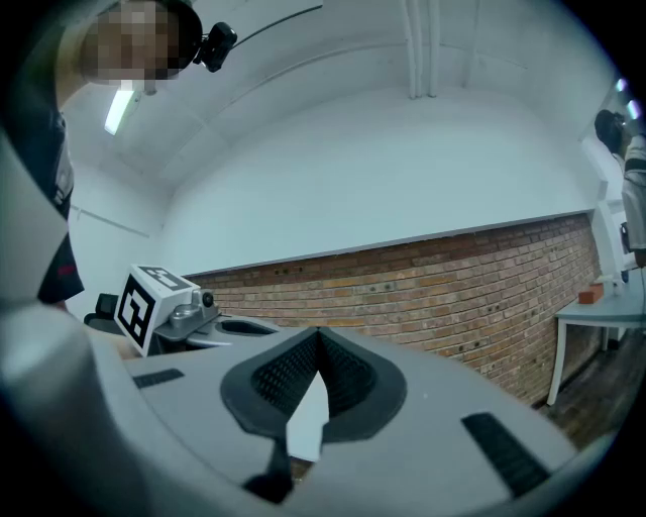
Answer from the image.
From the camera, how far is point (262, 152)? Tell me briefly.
Looking through the camera, point (262, 152) is about 50.1 inches away.
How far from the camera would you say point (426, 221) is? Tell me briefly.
The camera depth at point (426, 221) is 27.7 inches.
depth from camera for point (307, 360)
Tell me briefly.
The image puts point (307, 360) at a depth of 3.3 inches.
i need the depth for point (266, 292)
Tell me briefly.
Looking through the camera, point (266, 292) is about 42.1 inches away.
